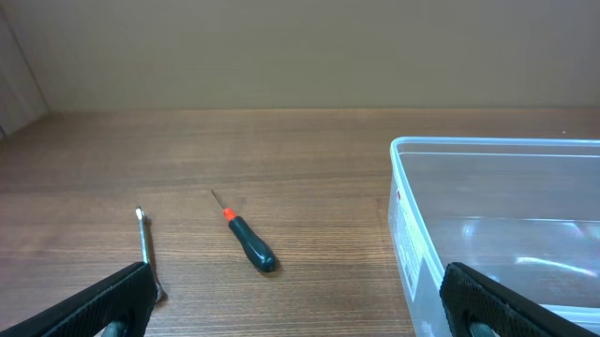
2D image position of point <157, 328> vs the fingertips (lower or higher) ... lower
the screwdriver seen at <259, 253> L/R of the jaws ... left
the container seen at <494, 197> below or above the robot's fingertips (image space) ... above
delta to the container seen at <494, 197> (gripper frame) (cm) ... 21.1 to the right, then 9.9 down, then 21.1 forward
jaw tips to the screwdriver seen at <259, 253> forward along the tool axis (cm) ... 15.6
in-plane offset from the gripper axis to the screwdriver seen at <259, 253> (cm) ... 3.9 to the left, then 12.9 down
